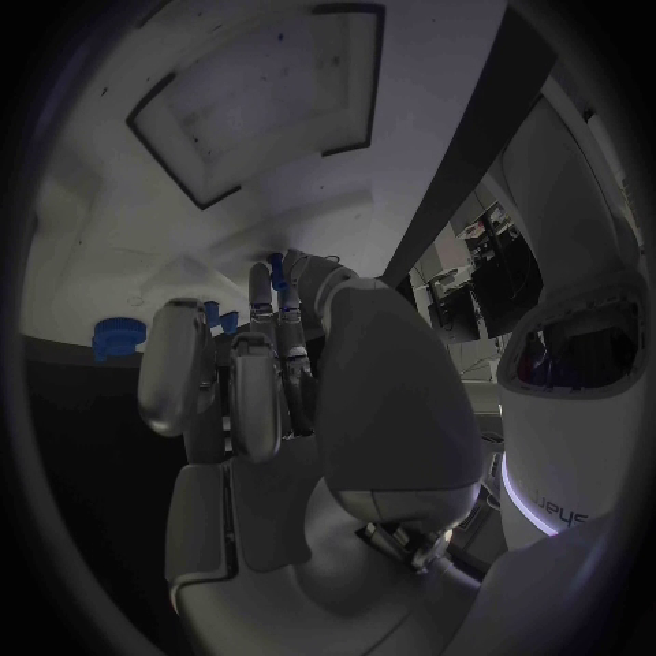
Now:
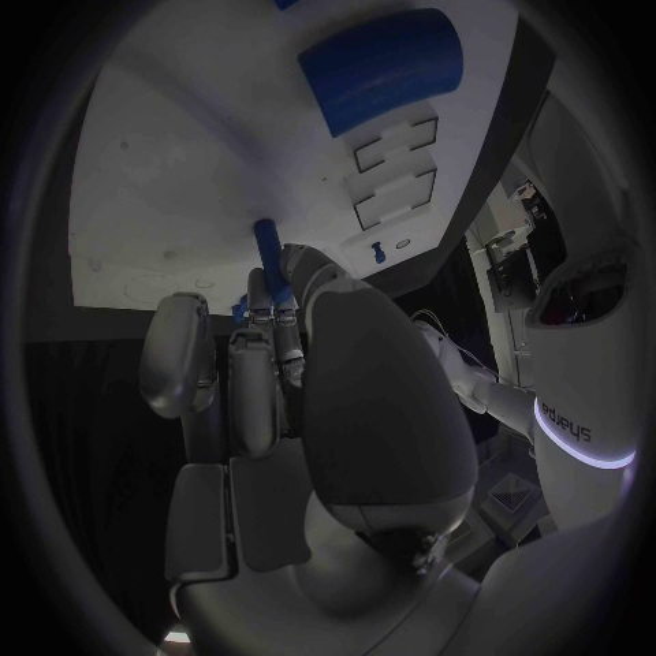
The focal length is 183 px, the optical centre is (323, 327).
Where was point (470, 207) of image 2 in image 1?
[434, 218]
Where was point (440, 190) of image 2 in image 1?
[395, 162]
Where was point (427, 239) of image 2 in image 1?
[367, 262]
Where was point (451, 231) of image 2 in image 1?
[402, 255]
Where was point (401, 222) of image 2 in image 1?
[316, 215]
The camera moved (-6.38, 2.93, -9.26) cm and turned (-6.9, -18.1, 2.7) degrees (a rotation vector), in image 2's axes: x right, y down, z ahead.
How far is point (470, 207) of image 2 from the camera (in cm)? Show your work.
Same point in image 1: (434, 218)
Lens distortion: too large to triangulate
Depth by eye ≈ 19.4 cm
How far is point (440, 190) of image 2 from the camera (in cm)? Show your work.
Same point in image 1: (395, 162)
Lens distortion: too large to triangulate
Depth by eye ≈ 15.2 cm
